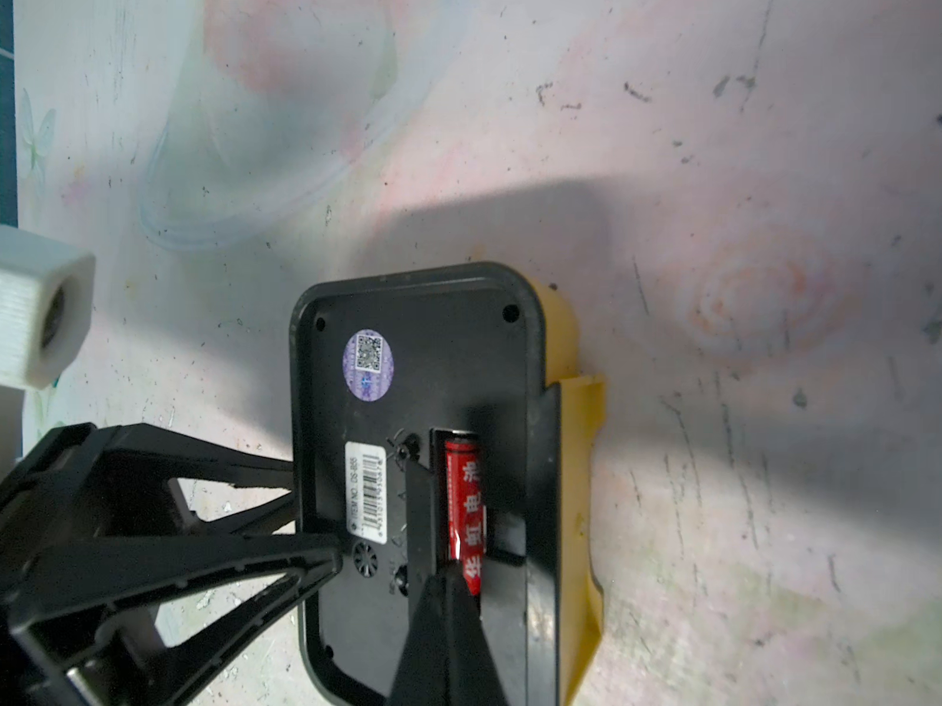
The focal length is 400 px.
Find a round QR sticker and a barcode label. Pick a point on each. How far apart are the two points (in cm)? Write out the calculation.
Round QR sticker: at (369, 363), depth ~ 14.1 cm
Barcode label: at (365, 459), depth ~ 14.3 cm
Gap across the image ~ 3.2 cm
Depth gap = 14.3 - 14.1 = 0.2 cm
Straight-line distance = sqrt(gap across the image**2 + depth gap**2) = sqrt(3.2**2 + 0.2**2) = 3.2 cm
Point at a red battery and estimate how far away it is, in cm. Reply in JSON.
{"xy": [463, 472], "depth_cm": 11.7}
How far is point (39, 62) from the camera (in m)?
0.412
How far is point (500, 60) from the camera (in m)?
0.149
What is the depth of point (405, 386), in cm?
13.4
